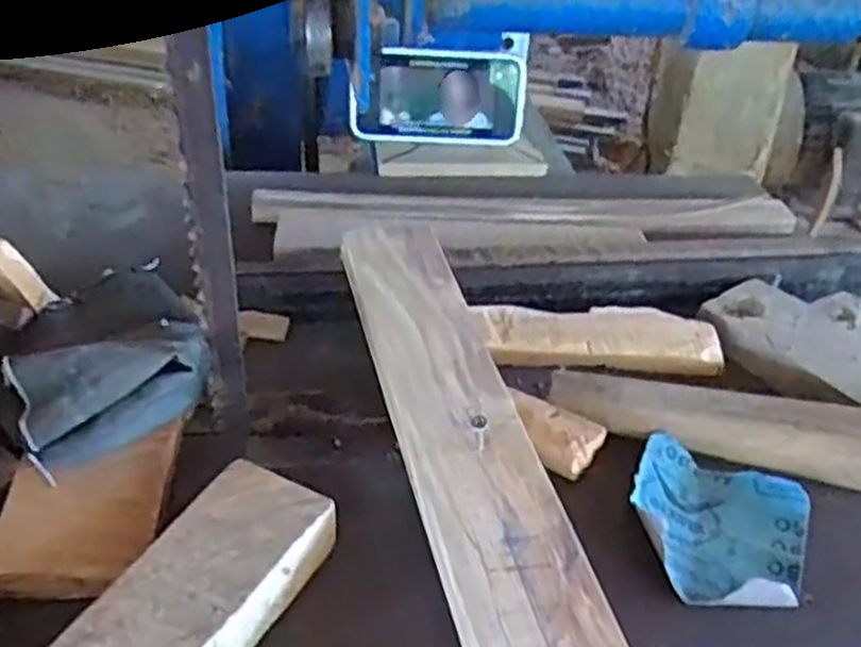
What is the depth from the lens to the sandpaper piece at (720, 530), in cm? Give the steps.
Opposite edges: (630, 503), (810, 503)
True size across the line of sight ≈ 9.0 cm
Size in the image = 810 - 630 = 180 px
Focal length ≈ 830 px
Distance from the camera = focal length * true size / size in the image = 830 * 9.0 / 180 = 41.5 cm
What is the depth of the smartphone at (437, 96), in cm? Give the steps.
Opposite edges: (350, 94), (525, 100)
True size across the line of sight ≈ 15.7 cm
Size in the image = sqrt((525 - 350)^2 + (100 - 94)^2) = 175 px
Distance from the camera = focal length * true size / size in the image = 830 * 15.7 / 175 = 74.5 cm
